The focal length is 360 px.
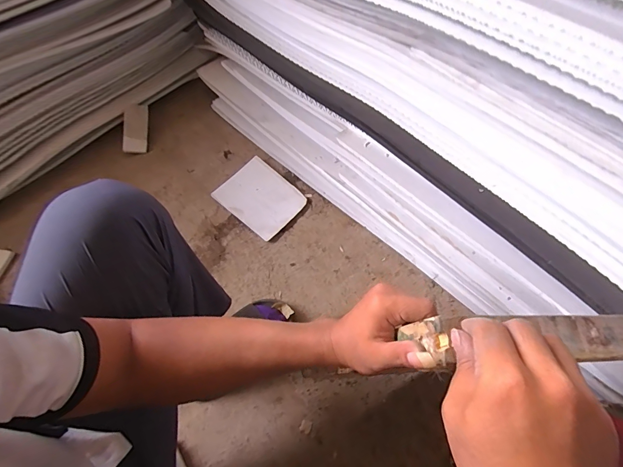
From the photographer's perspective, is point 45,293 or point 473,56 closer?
point 45,293

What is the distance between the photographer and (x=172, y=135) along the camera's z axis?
1095 mm

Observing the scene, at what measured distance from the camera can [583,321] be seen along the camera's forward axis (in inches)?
12.48

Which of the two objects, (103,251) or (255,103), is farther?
(255,103)

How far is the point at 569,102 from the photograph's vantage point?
1.567 feet

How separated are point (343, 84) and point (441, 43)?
26.3cm

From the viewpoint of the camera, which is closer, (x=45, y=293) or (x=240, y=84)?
(x=45, y=293)

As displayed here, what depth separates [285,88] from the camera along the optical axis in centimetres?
92.9

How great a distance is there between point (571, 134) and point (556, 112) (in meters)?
0.036

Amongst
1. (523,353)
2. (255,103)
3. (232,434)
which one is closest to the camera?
(523,353)

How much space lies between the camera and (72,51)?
97.3 cm

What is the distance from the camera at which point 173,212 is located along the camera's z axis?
989 millimetres

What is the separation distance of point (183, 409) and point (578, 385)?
74.1 centimetres

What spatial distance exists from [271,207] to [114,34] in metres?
0.659

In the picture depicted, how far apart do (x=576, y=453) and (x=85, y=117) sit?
125.1 centimetres

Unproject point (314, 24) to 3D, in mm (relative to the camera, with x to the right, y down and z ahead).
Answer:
(7, -442, 758)

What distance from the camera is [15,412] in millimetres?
262

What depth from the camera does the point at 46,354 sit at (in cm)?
28.5

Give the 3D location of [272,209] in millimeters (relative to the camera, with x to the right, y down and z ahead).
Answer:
(-104, -65, 971)

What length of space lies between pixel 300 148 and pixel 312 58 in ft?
0.813

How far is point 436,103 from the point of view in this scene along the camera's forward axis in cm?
64.4

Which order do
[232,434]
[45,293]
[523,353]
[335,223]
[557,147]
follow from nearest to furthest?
[523,353], [45,293], [557,147], [232,434], [335,223]

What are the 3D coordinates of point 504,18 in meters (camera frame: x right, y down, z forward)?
(0.242, -0.269, 0.447)
